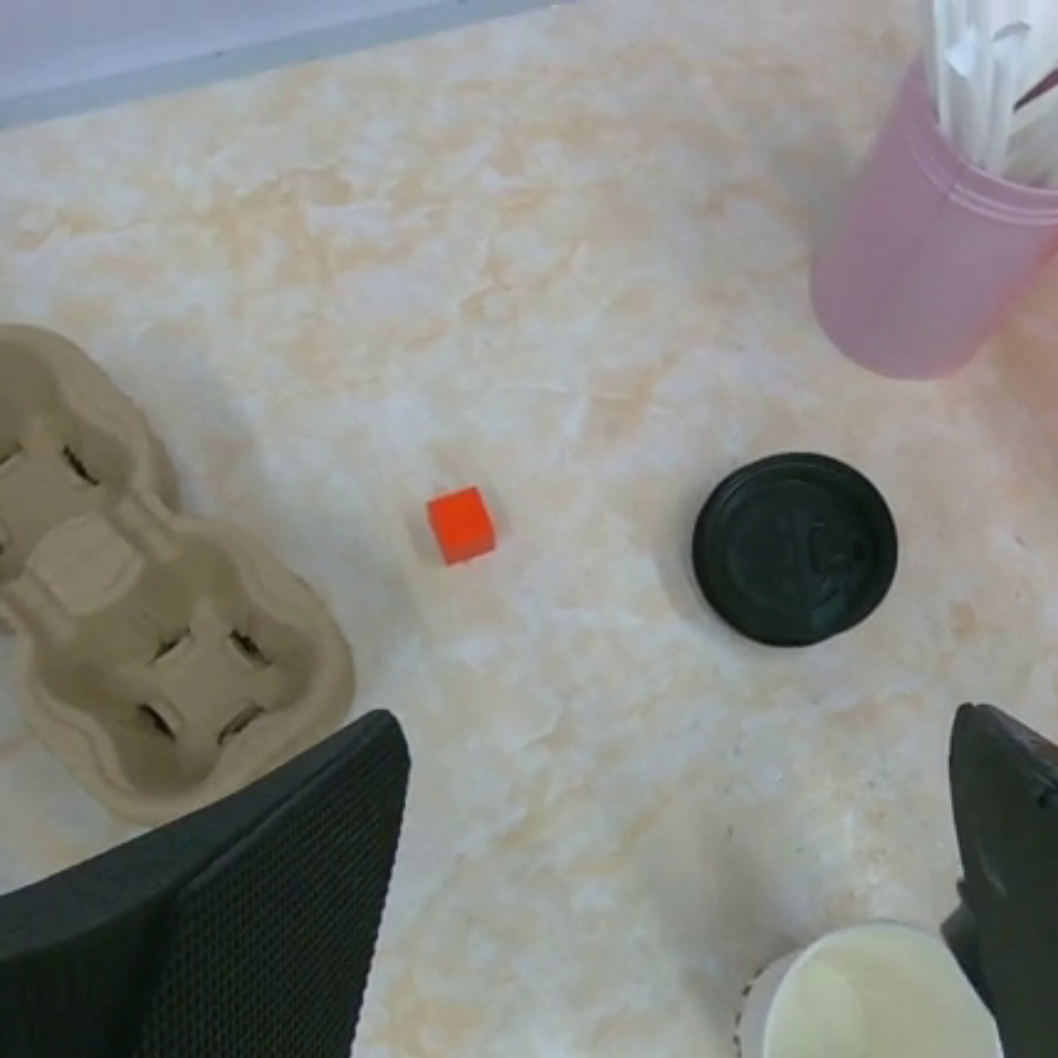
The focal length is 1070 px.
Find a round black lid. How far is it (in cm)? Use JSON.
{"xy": [794, 550], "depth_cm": 51.8}
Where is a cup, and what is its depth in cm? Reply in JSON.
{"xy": [940, 248], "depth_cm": 48.8}
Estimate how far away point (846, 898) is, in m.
0.494
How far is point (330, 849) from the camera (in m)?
0.114
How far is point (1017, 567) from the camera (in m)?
0.563
